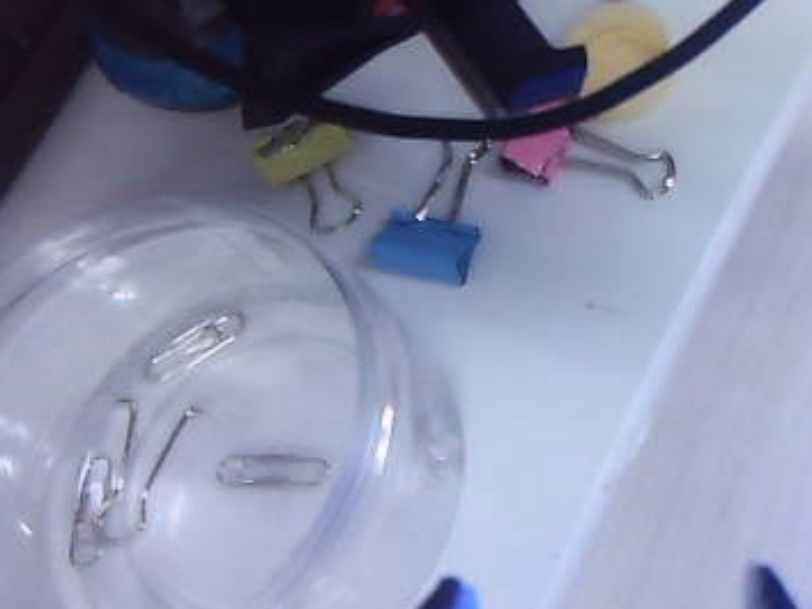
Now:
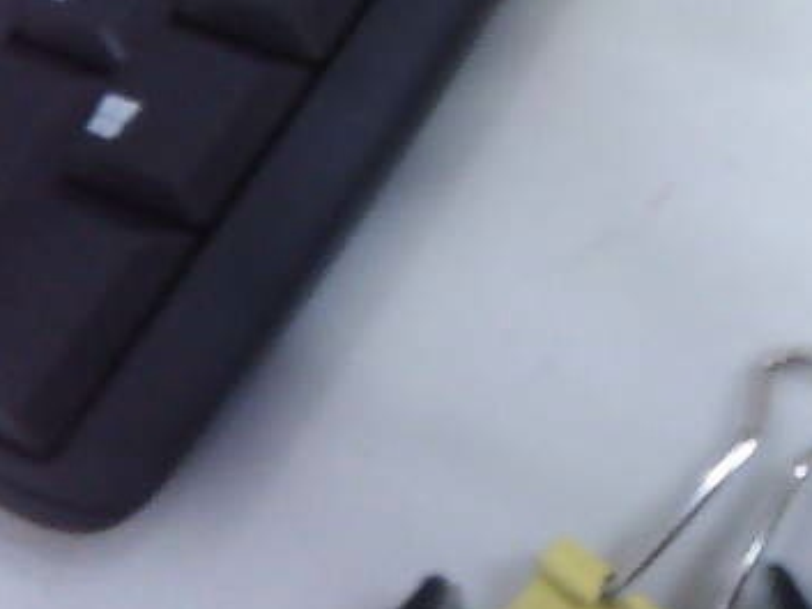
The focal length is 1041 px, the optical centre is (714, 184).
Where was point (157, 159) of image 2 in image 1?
out of view
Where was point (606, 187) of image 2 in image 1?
out of view
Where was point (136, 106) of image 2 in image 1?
out of view
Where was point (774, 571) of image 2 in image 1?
on the gripper
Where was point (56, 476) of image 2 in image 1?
out of view
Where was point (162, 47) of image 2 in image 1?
out of view
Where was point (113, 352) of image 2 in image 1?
out of view
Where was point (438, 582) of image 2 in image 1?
on the gripper
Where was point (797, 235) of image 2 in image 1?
out of view
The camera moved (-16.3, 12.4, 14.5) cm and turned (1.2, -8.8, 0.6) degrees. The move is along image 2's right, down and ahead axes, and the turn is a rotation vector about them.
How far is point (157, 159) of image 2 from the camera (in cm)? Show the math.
Same point in image 1: out of view, so can't triangulate
Depth by eye ≈ 12.3 cm
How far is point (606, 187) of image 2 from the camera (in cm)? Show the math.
Same point in image 1: out of view, so can't triangulate
Depth by eye ≈ 13.5 cm
